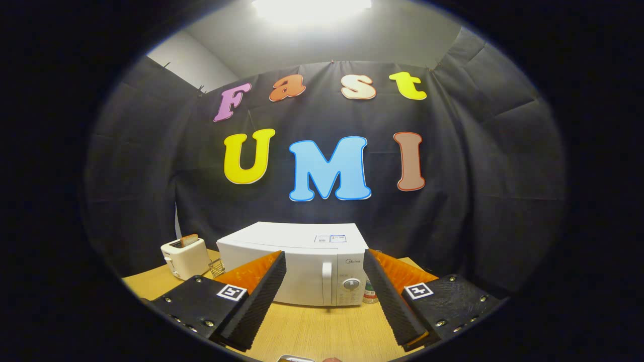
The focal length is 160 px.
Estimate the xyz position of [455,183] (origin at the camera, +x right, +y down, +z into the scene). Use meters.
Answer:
(0.588, -0.023, 0.585)

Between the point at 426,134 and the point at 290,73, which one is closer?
the point at 426,134

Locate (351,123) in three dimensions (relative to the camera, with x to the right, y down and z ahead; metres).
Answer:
(0.113, -0.337, 0.698)

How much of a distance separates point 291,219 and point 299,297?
0.414 meters

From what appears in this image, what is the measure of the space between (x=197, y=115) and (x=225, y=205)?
2.704 feet

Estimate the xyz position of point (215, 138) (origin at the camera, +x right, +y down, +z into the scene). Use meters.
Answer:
(-0.659, -0.334, 0.776)

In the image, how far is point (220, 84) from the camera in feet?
3.553

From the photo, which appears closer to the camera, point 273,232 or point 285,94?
point 273,232

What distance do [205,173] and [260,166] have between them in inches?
14.85

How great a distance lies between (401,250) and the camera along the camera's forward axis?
64.8 centimetres

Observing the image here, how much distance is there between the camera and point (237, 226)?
2.386 feet

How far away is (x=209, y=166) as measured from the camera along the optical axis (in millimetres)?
758

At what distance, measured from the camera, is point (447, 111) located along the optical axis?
0.592 m

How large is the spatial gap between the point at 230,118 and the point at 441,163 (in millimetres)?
1167

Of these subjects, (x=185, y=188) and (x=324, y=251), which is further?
(x=185, y=188)

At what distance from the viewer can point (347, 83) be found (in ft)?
2.344

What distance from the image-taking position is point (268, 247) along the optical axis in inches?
13.71

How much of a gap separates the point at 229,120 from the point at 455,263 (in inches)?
60.83

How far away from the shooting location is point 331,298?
33.0 centimetres

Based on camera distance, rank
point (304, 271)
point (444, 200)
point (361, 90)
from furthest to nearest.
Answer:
point (361, 90) → point (444, 200) → point (304, 271)

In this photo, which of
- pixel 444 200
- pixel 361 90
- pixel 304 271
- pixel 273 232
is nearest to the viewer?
pixel 304 271

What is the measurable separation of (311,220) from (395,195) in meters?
0.378

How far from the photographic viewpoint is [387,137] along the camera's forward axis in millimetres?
669
